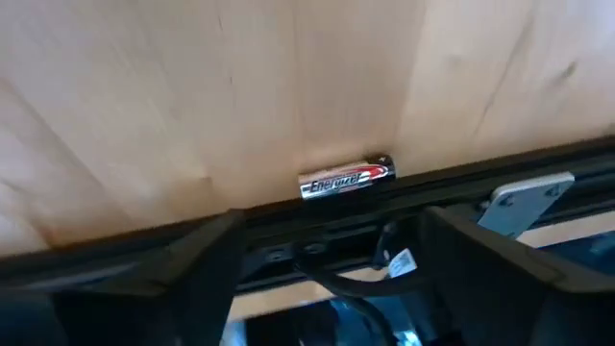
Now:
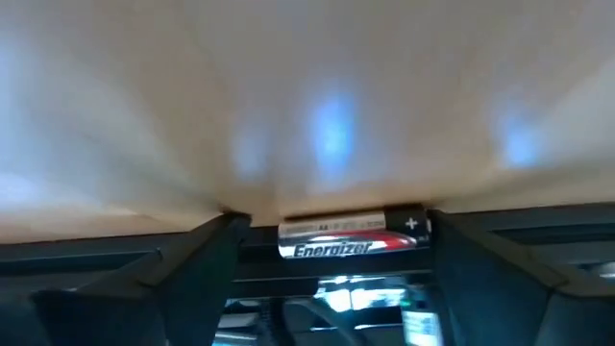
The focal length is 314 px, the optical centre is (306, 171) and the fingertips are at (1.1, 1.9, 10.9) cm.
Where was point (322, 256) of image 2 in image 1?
[330, 190]
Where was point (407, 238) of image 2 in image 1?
[382, 167]
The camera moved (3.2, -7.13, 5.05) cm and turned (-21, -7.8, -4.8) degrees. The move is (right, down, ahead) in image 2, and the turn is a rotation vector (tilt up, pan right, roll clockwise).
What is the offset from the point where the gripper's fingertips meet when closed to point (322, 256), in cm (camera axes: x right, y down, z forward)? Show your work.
In image 1: (330, 190)
Lens distortion: small
Without the rotation = (330, 190) rotated by (21, 7.8, 4.8) degrees = (380, 75)
Shift in y = 75 − 256 = -181 px
Pixels from centre = 75 − 171 = -96 px
Depth = (focal length × move down − pixels from centre × move ahead) / shift = (314 × (-7.13) − (-96) × 5.05) / (-181) = (-2238.82 − (-484.8)) / (-181) = -1754.02 / (-181) = 9.7 cm
Right of the camera = (x − centre x) × depth / focal length = (322 − 306) × 9.7 / 314 = 0.5 cm
Down from the camera = (y − centre y) × depth / focal length = (256 − 171) × 9.7 / 314 = 2.6 cm
From the fingertips = (right, down, depth) − fingertips = (0.5, 2.6, 9.7) − (1.1, 1.9, 10.9) = (-0.6, 0.7, -1.2) cm
Between the fingers? yes
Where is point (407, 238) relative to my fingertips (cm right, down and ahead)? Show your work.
In image 1: (382, 167)
Lens distortion: small
Without the rotation = (382, 167) rotated by (21, 7.8, 4.8) degrees = (442, 52)
Shift in y = 52 − 238 = -186 px
Pixels from centre = 52 − 171 = -119 px
Depth = (focal length × move down − pixels from centre × move ahead) / shift = (314 × (-7.13) − (-119) × 5.05) / (-186) = (-2238.82 − (-600.95)) / (-186) = -1637.87 / (-186) = 8.8 cm
Right of the camera = (x − centre x) × depth / focal length = (407 − 306) × 8.8 / 314 = 2.8 cm
Down from the camera = (y − centre y) × depth / focal length = (238 − 171) × 8.8 / 314 = 1.9 cm
From the fingertips = (right, down, depth) − fingertips = (2.8, 1.9, 8.8) − (1.1, 1.9, 10.9) = (1.7, 0.0, -2.1) cm
Between the fingers? yes
